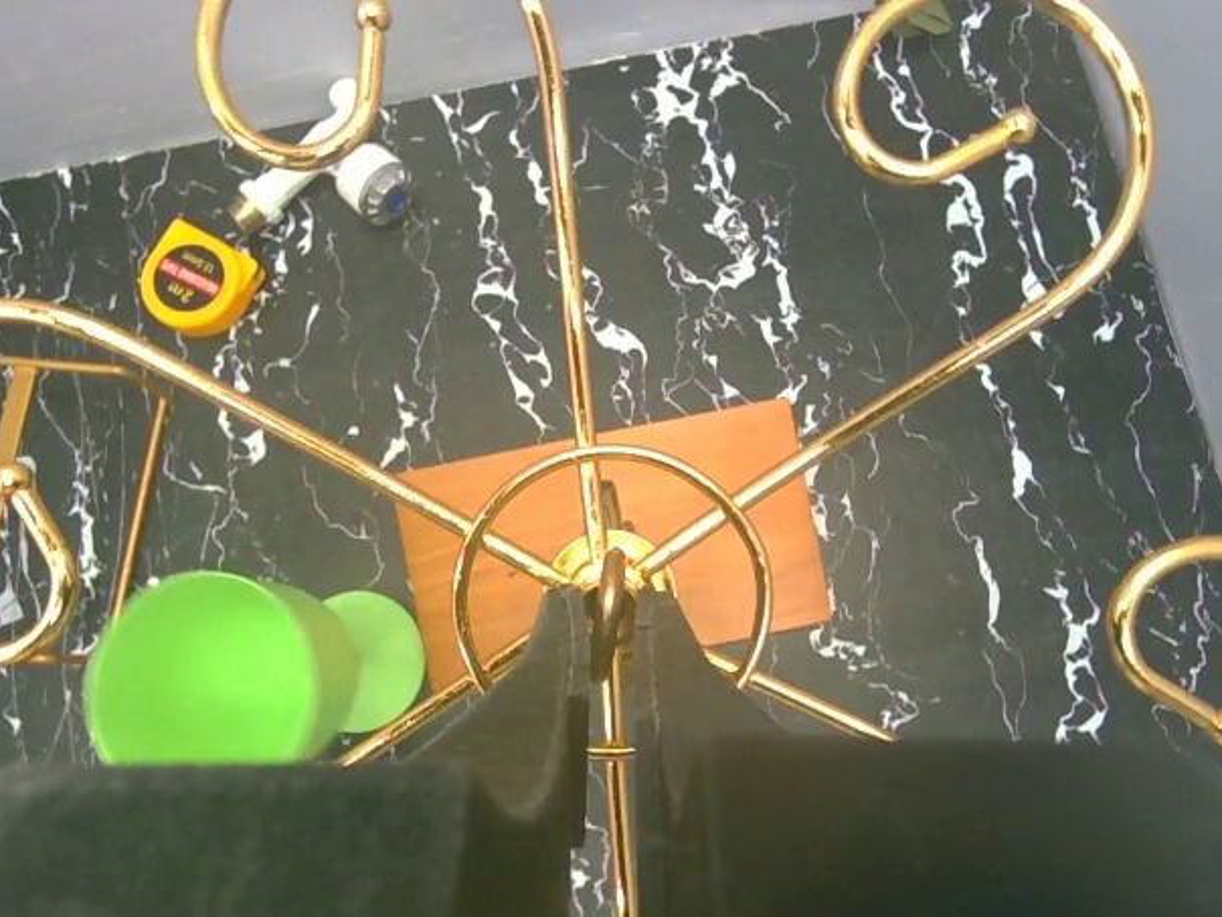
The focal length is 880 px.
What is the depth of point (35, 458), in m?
0.493
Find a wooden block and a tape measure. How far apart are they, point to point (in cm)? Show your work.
Wooden block: pixel (733, 440), depth ≈ 49.5 cm
Tape measure: pixel (203, 278), depth ≈ 48.8 cm
Offset in the image plane ≈ 31.1 cm
Depth offset = 49.5 - 48.8 = 0.7 cm
Straight-line distance = √(offset in the image plane² + depth offset²) = √(31.1² + 0.7²) = 31.1 cm
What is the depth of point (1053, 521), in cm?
49.1
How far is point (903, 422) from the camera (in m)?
0.499
